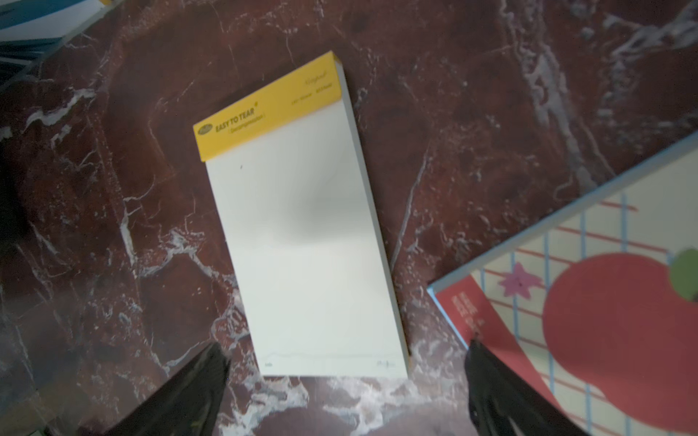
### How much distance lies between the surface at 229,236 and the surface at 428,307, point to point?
Measured point to point, the surface at 229,236 and the surface at 428,307 are 0.118m apart.

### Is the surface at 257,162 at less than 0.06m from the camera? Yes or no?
No.

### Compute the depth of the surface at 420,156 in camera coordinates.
The surface at 420,156 sits 0.117m from the camera.

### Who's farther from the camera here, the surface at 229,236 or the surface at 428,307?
Depth comparison of the surface at 229,236 and the surface at 428,307: the farther is the surface at 229,236.

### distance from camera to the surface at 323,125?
By my estimate, the surface at 323,125 is 0.118m from the camera.

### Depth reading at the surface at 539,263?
The surface at 539,263 has a depth from the camera of 0.093m.

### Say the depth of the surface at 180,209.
From the lens, the surface at 180,209 is about 0.178m away.

